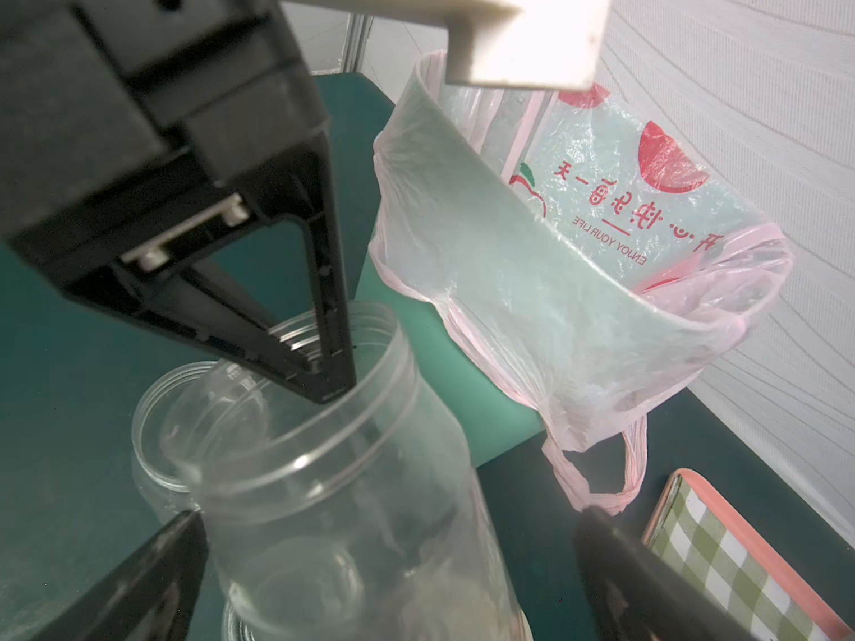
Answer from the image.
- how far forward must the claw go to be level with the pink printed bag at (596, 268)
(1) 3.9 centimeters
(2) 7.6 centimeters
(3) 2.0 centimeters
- 2
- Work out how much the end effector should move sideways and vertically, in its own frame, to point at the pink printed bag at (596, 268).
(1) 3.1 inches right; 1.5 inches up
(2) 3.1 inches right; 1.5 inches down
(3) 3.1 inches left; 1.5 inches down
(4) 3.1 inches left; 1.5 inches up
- 1
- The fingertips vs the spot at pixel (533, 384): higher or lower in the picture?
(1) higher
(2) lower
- 2
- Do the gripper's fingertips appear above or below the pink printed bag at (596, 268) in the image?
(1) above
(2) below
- 2
